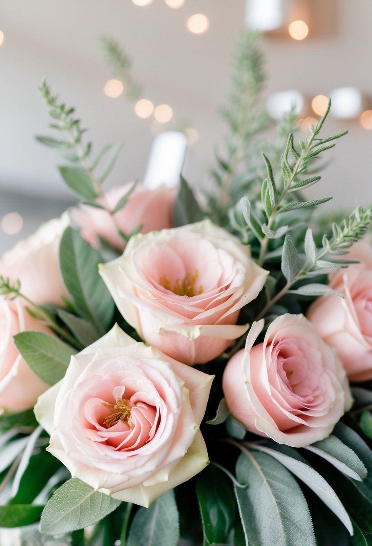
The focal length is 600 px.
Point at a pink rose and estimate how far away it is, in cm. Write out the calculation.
Pixel: (128, 419)
Opposite edges: (64, 378), (202, 468)
Apparent span = sqrt((202 - 64)^2 + (468 - 378)^2) = 165 px
Real span ≈ 7.6 cm
Depth = focal length * real span / apparent span = 600 * 7.6 / 165 = 27.6 cm
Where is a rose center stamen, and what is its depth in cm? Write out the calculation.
Pixel: (182, 284)
Opposite edges: (159, 283), (202, 287)
Apparent span = sqrt((202 - 159)^2 + (287 - 283)^2) = 43 px
Real span ≈ 2.3 cm
Depth = focal length * real span / apparent span = 600 * 2.3 / 43 = 32.1 cm
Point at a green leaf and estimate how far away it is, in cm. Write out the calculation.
Pixel: (85, 280)
Opposite edges: (66, 229), (104, 333)
Apparent span = sqrt((104 - 66)^2 + (333 - 229)^2) = 111 px
Real span ≈ 6.5 cm
Depth = focal length * real span / apparent span = 600 * 6.5 / 111 = 35.1 cm
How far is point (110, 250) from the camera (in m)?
0.40
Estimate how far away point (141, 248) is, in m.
0.32
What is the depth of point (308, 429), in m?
0.30
